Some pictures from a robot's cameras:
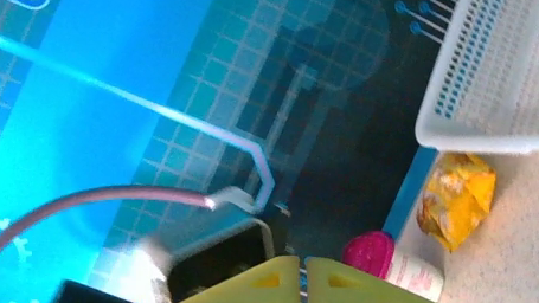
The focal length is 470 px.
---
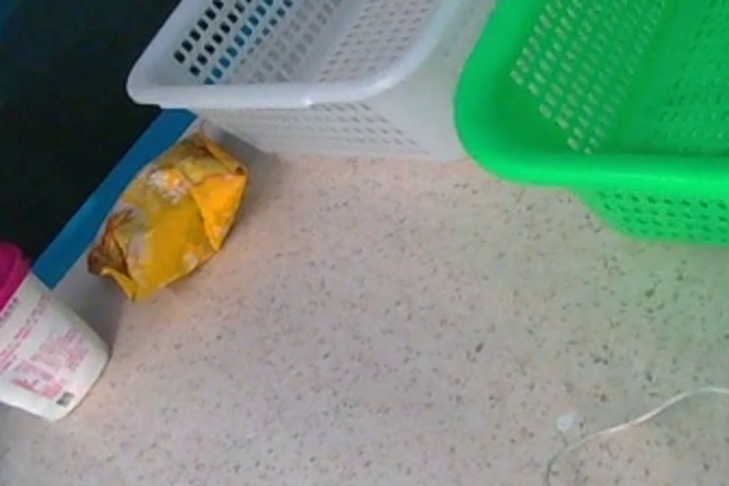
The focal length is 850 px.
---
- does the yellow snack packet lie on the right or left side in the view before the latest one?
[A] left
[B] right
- [B]
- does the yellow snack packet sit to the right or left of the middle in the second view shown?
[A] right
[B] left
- [B]
